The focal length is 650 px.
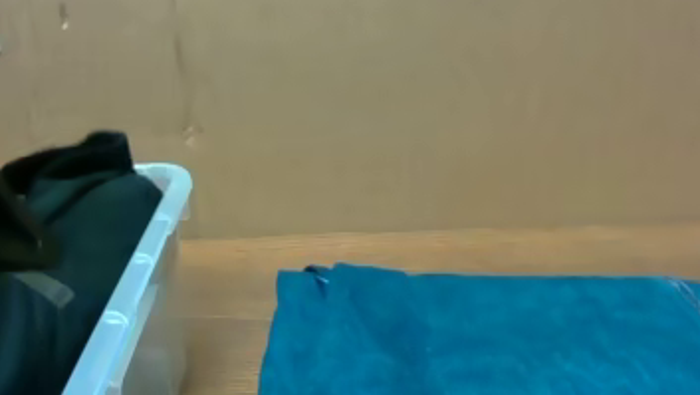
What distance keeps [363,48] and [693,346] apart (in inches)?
14.14

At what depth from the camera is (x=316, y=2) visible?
22.82 inches

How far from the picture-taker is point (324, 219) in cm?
64.0

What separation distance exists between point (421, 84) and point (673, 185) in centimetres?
27.0

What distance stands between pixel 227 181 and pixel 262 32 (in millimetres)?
142

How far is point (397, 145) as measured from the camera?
2.043 ft

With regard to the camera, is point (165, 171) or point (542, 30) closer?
point (165, 171)

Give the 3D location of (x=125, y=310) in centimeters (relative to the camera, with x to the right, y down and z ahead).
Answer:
(-8.7, 4.4, 24.1)

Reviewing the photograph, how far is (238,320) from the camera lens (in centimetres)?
48.6

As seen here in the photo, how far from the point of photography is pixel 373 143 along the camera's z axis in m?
0.62

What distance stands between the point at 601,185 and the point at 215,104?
1.248 feet

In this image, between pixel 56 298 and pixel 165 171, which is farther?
pixel 165 171

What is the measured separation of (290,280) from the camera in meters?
0.42

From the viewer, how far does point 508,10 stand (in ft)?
1.95

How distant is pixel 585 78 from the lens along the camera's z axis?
0.62m

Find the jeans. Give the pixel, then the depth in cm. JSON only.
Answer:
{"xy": [548, 382], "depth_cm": 33.7}

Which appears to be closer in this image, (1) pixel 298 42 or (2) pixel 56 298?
(2) pixel 56 298

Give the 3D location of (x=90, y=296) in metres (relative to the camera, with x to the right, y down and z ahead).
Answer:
(-0.122, 0.047, 0.292)
